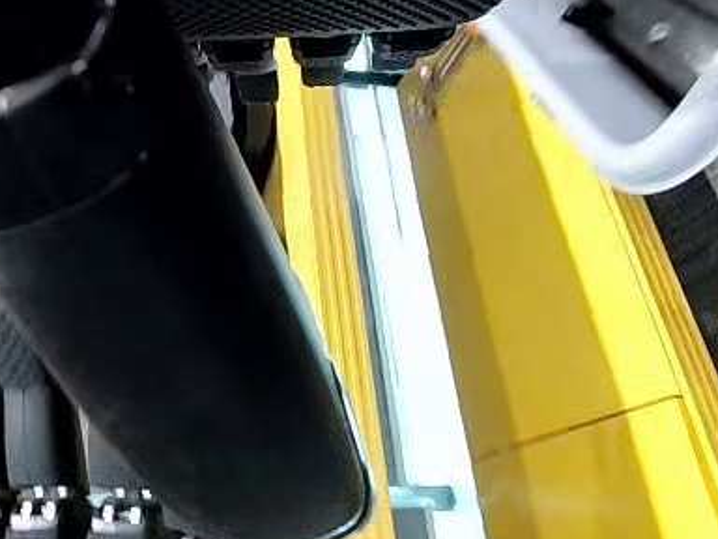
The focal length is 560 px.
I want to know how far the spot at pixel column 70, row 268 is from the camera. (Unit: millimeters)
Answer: 54mm
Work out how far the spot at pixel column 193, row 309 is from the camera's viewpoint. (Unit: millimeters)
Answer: 63mm
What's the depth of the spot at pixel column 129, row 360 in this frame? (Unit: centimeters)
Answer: 6.2cm
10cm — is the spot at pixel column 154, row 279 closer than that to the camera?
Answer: Yes
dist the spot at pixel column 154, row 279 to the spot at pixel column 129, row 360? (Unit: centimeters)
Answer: 1.1cm
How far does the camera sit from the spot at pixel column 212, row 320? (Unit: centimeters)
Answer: 6.5cm
